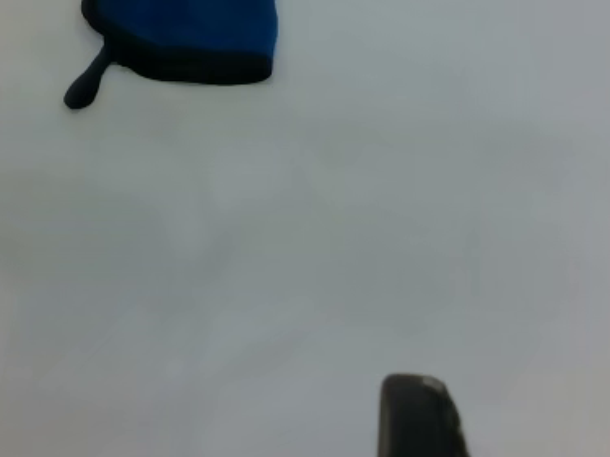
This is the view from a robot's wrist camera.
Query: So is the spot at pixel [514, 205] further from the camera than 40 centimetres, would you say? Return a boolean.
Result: True
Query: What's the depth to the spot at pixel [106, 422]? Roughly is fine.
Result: Estimated at 0.47 metres.
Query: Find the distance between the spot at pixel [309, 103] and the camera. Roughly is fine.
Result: Depth: 0.55 metres.
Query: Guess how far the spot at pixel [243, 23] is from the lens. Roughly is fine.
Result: It's 0.57 metres away.
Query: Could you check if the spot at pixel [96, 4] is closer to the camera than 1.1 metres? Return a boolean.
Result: True
